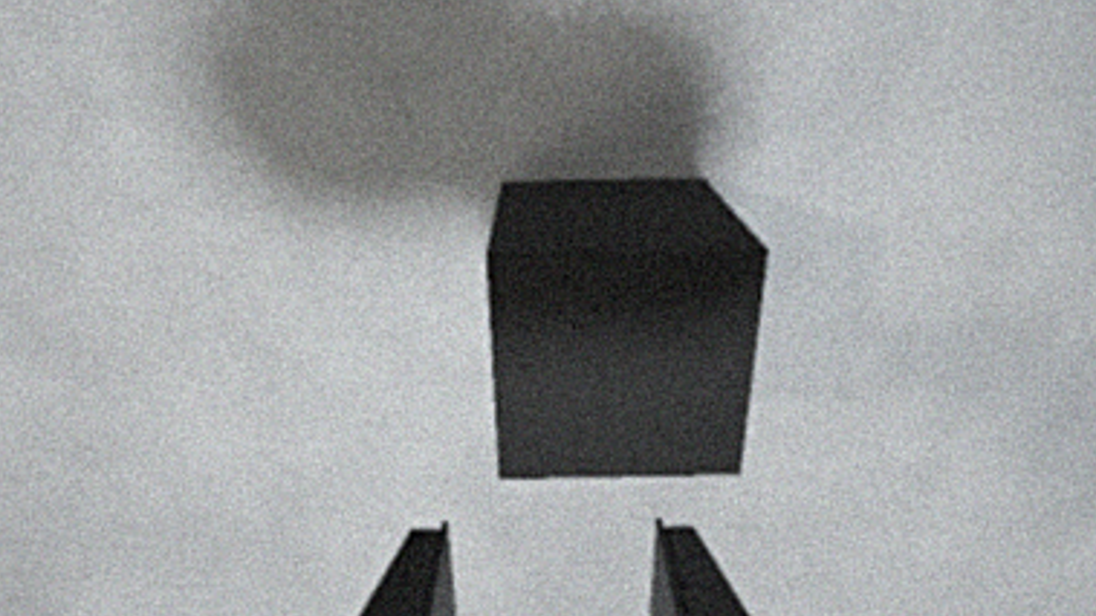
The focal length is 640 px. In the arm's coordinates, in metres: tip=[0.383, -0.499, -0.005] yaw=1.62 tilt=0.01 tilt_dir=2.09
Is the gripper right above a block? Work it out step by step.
Block: pixel (620, 328)
Where the gripper would land: (548, 326)
Offset right in the picture ≈ 0.016 m
Offset up in the picture ≈ -0.001 m
Picture right, in the arm's axes = (cos(yaw), sin(yaw)) = (cos(1.62), sin(1.62)) = (-0.049, 0.999)
Picture up, in the arm's axes = (-sin(yaw), cos(yaw)) = (-0.999, -0.049)
Move = offset right · picture right + offset up · picture up = 0.016 · (-0.049, 0.999) + (-0.001) · (-0.999, -0.049) = (0.000, 0.016) m
Target = tip + move = (0.383, -0.499) + (0.000, 0.016) = (0.383, -0.483) m
Distance to move = √(0.000² + 0.016²) = 0.016 m
Lined up (within 0.02 m)? 0.016 < 0.02, so yes
